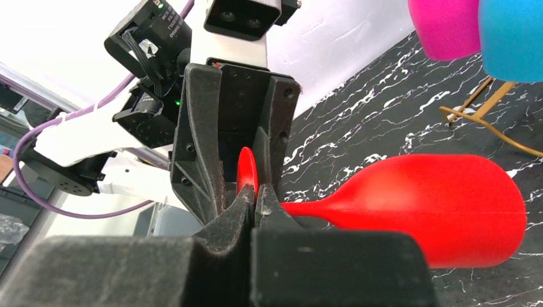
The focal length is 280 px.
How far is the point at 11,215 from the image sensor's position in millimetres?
1776

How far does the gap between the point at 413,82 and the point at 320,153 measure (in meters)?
0.23

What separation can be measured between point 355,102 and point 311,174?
7.41 inches

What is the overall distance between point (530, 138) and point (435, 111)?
136 millimetres

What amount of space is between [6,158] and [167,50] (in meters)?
2.46

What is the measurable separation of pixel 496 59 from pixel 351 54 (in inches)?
18.34

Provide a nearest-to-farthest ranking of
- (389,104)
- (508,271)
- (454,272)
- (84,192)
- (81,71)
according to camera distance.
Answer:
1. (508,271)
2. (454,272)
3. (84,192)
4. (389,104)
5. (81,71)

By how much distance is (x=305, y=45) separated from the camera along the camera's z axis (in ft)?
2.08

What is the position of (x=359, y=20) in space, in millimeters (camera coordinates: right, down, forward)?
(192, -299, 604)

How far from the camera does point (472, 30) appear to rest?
25.1 centimetres

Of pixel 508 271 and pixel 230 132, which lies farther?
pixel 508 271

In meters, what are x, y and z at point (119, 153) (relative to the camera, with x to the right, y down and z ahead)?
(-0.265, -0.006, 0.480)

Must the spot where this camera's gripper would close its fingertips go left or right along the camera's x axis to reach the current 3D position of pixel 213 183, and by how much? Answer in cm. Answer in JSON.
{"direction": "left", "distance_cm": 2.9}

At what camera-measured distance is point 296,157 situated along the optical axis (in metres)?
0.66

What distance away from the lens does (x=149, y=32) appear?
22.4 cm

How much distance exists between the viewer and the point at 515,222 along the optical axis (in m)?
0.16

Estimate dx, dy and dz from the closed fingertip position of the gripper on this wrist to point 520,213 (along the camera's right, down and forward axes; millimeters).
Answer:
(150, 15, 7)

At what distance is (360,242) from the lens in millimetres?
33

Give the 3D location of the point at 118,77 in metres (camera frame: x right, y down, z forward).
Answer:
(-0.366, -0.189, 0.656)

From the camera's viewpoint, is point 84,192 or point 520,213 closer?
point 520,213

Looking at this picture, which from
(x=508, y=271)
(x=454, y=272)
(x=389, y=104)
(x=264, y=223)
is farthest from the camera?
(x=389, y=104)

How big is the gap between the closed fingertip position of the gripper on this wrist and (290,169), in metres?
0.50

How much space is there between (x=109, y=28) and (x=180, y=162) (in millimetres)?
542

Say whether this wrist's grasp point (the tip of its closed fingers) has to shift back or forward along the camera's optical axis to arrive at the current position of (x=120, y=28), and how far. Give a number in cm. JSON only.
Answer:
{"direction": "forward", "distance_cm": 7.1}

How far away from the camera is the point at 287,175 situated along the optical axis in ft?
2.11

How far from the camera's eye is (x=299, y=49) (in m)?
0.64

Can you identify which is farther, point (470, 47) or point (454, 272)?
point (454, 272)
